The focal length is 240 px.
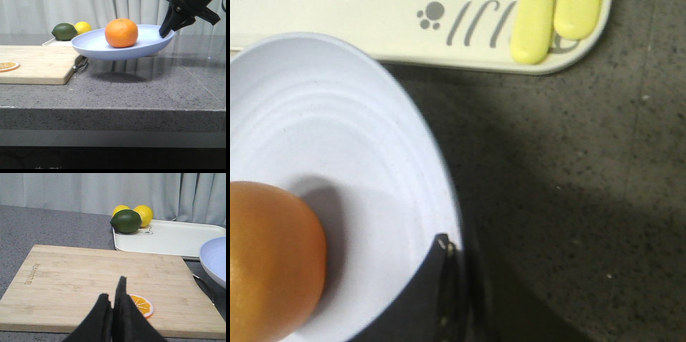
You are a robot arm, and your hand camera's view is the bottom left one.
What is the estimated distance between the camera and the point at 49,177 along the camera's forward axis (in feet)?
2.499

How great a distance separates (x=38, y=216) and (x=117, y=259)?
0.363 m

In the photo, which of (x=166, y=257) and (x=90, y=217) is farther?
(x=90, y=217)

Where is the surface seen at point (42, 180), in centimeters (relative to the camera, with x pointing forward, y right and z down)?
(76.4, -22.5, -24.7)

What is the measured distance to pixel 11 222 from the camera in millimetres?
670

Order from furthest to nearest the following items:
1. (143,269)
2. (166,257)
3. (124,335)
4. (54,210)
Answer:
(54,210) > (166,257) > (143,269) > (124,335)

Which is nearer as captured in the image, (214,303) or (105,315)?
(105,315)

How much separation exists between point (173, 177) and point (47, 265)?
0.534m

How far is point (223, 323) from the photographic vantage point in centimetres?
34.8

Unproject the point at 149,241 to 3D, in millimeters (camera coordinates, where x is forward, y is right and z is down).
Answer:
(646, 99, -44)

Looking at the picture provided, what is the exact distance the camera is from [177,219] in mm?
854

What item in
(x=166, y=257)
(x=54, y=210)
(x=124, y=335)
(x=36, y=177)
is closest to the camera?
(x=124, y=335)

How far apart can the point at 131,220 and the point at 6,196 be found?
0.431 metres

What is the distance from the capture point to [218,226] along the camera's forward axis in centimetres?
86.1

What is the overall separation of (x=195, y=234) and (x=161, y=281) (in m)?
0.367

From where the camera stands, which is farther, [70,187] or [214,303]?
[70,187]

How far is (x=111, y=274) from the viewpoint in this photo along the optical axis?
17.16 inches

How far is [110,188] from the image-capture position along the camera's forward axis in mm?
796

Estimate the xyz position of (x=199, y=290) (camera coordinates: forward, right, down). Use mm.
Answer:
(419, 154, 59)

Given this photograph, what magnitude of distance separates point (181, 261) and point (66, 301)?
280 mm

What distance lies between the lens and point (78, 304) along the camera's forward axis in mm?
352

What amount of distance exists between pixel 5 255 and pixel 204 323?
39.6 cm

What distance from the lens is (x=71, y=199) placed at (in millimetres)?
804
